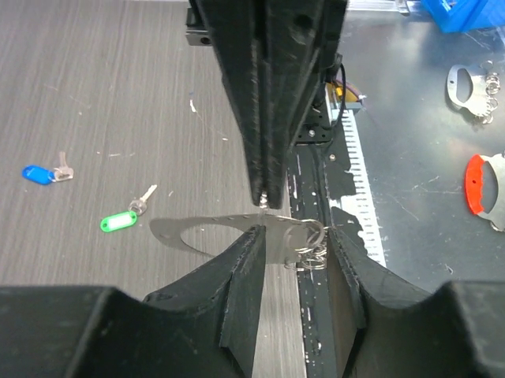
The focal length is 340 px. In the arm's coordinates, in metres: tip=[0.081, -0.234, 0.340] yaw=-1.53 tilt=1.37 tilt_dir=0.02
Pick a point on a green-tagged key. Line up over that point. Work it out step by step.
Green-tagged key: pixel (124, 220)
Spot straight below the gripper: (277, 326)
Error right in the picture ≈ -0.219 m
Error up in the picture ≈ 0.137 m
Picture right, in the arm's axes = (cos(yaw), sin(yaw)) = (cos(-1.53), sin(-1.53)) = (0.041, -0.999)
Picture up, in the arm's axes = (-sin(yaw), cos(yaw)) = (0.999, 0.041)
Move = error right × picture right + error up × picture up = -0.219 × (0.041, -0.999) + 0.137 × (0.999, 0.041) = (0.128, 0.224) m
New position = tip + move = (0.081, -0.234) + (0.128, 0.224) = (0.209, -0.010) m
Distance to move = √(0.128² + 0.224²) = 0.258 m
Lined up to begin with (within 0.02 m)? 0.258 ≥ 0.02, so no
